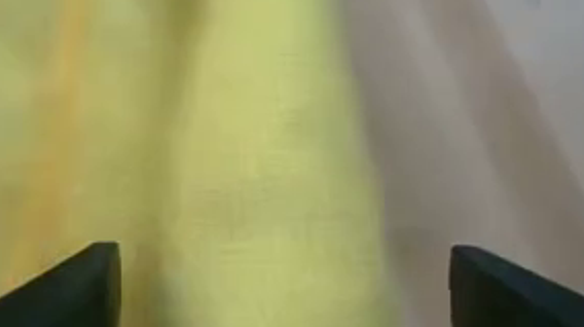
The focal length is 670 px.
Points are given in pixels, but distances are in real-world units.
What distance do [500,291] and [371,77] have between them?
0.10m

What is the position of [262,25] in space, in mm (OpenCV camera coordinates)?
(-6, -25, 118)

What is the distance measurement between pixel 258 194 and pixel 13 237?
0.05m

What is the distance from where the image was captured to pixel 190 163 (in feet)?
0.37

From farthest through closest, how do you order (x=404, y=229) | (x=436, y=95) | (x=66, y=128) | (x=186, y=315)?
(x=436, y=95), (x=404, y=229), (x=66, y=128), (x=186, y=315)

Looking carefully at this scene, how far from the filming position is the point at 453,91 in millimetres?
197

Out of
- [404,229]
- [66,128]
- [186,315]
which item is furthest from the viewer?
[404,229]

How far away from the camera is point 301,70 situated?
4.56 inches

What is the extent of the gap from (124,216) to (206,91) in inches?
1.19

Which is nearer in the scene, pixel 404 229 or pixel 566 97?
pixel 404 229

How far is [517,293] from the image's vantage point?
0.09 m

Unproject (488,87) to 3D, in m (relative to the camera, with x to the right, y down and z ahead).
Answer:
(0.058, -0.023, 0.205)

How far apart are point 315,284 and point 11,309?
1.84 inches

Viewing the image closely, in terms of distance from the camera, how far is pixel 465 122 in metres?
0.19

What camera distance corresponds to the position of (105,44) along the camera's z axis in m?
0.14

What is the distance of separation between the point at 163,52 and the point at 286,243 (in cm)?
5.8

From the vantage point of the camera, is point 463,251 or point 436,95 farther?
point 436,95

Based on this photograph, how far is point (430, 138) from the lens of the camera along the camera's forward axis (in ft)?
0.60

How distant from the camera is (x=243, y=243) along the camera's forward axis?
10.7 cm

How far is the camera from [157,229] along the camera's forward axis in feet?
0.41

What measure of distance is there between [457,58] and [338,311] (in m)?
0.12

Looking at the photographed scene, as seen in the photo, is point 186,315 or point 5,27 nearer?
point 186,315

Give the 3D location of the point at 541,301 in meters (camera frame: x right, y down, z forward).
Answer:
(0.030, 0.017, 0.085)
